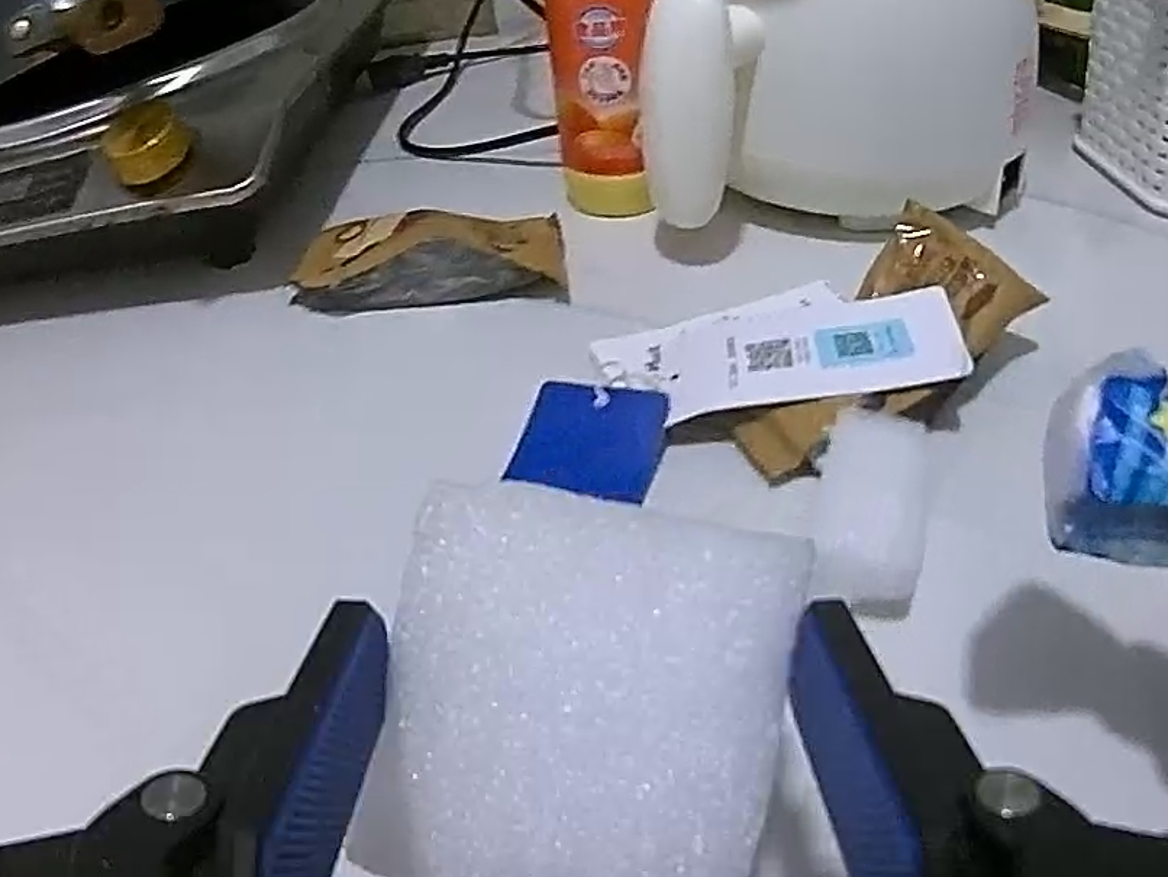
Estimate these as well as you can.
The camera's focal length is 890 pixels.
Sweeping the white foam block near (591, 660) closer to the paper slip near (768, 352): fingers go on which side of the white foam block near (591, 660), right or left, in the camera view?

left

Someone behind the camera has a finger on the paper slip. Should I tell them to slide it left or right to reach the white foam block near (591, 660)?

left

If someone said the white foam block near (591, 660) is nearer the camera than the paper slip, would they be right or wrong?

right

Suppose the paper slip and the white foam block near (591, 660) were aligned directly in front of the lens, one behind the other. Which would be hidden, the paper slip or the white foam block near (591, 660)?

the paper slip

